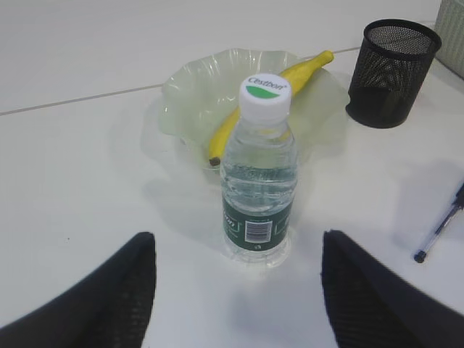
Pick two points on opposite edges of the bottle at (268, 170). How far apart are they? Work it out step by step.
Real size ≈ 5.5 cm
Endpoints: (220, 170), (296, 170)
Apparent size = 296 - 220 = 76 px
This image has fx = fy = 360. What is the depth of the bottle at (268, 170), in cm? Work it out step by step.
Distance from the camera = focal length · real size / apparent size = 360 · 5.5 / 76 = 26.1 cm
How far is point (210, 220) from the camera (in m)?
0.360
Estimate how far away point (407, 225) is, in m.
0.355
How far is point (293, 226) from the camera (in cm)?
35.5
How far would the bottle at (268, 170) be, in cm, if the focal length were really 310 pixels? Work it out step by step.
Distance from the camera = focal length · real size / apparent size = 310 · 5.5 / 76 = 22.4 cm
